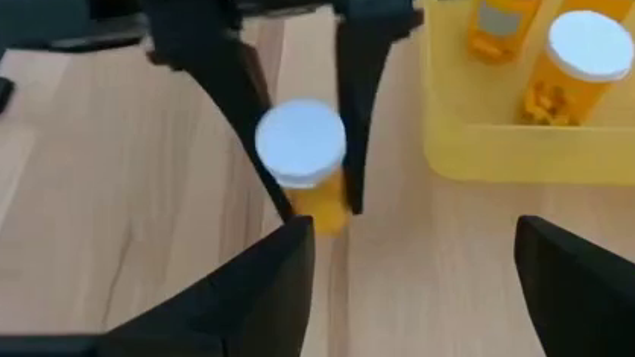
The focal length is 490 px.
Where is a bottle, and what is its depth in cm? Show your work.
Pixel: (301, 142)
Edge pixels: (267, 168), (340, 165)
Size in pixels = √((340 − 267)² + (168 − 165)²) = 73 px
Actual size ≈ 2.1 cm
Distance = focal length × actual size ÷ size in pixels = 490 × 2.1 ÷ 73 = 14.1 cm
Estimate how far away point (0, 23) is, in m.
0.150
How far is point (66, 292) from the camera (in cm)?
24.6
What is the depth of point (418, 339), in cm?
24.1
